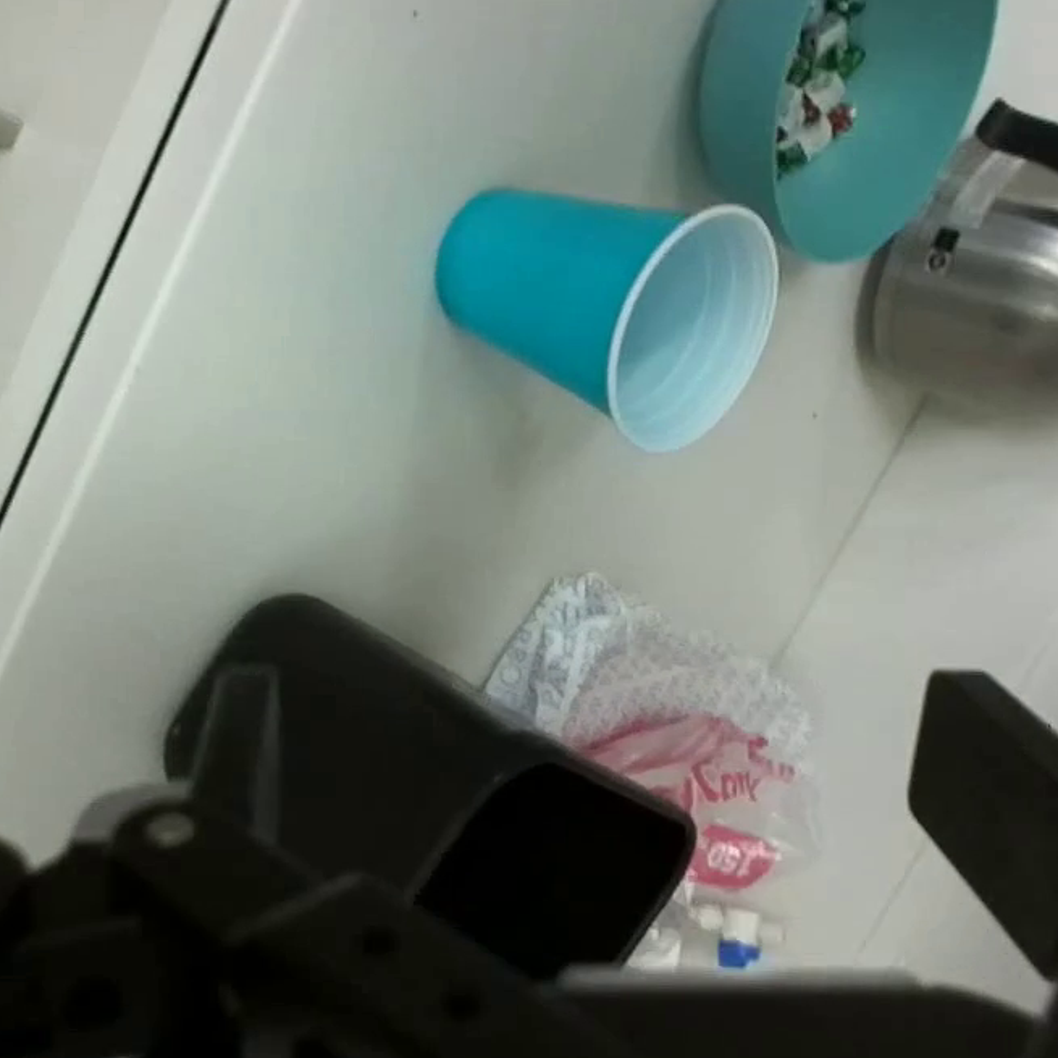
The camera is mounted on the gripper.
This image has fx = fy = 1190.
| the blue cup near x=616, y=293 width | 8.0 centimetres |
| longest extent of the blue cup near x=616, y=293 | 13.5 centimetres |
